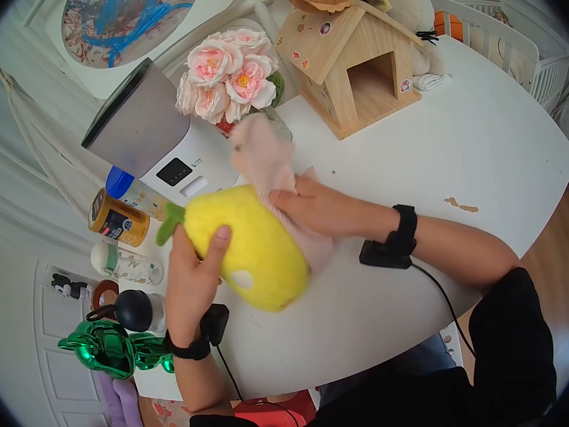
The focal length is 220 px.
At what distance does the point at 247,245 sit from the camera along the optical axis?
247mm

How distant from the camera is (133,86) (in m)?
0.228

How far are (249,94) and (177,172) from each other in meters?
0.213

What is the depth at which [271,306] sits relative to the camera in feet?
0.880

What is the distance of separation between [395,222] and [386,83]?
0.453m

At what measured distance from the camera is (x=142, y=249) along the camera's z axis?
560 millimetres

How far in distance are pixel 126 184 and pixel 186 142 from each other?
191mm

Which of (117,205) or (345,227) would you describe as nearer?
(345,227)

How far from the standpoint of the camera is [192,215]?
0.797ft

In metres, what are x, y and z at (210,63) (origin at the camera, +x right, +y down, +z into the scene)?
(-0.108, -0.219, 0.252)

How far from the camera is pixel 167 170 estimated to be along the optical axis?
380 millimetres

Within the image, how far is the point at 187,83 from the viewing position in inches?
10.79

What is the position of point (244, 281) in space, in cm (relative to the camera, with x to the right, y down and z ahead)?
(-4.8, 8.2, 25.2)

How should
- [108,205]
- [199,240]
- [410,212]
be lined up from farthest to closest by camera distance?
[108,205], [199,240], [410,212]

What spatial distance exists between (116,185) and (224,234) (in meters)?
0.352

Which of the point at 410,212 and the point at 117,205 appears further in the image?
the point at 117,205

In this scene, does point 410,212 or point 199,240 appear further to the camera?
point 199,240

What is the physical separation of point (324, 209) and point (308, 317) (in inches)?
7.43

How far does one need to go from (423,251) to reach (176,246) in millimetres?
284

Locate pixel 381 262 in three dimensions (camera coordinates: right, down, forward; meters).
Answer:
(0.124, 0.062, 0.256)

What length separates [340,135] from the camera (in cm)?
41.1

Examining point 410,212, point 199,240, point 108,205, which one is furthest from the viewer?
point 108,205

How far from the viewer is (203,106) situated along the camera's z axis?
0.306 metres
